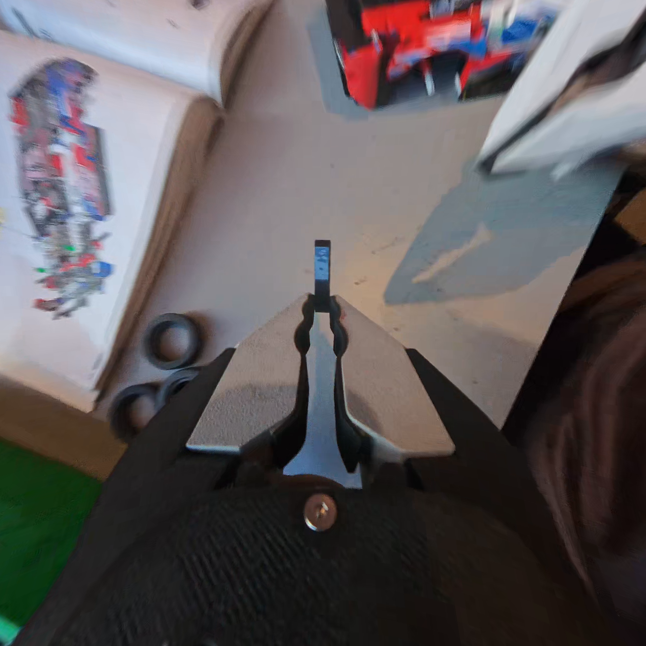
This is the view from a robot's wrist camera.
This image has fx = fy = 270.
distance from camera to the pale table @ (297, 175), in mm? 228 millimeters
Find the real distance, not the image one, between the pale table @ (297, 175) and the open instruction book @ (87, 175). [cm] 15.8 centimeters
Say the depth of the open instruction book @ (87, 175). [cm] 20.4 centimeters
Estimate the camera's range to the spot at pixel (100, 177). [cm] 20.2 centimeters
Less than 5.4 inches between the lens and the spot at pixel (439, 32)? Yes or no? no
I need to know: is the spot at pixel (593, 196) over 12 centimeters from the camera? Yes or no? yes
